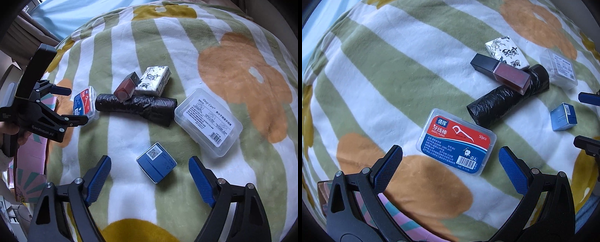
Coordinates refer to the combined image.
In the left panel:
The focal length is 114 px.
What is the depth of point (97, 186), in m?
0.075
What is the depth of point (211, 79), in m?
0.178
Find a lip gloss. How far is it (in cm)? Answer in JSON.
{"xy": [126, 87], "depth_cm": 16.3}
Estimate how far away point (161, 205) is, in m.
0.115
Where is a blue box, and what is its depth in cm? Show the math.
Pixel: (156, 162)
Opposite edges: (145, 173), (167, 152)
Span in pixels = √((167 - 145)² + (173 - 152)²) = 30 px
True span ≈ 3.5 cm
Depth = focal length · true span / span in pixels = 114 · 3.5 / 30 = 13.3 cm
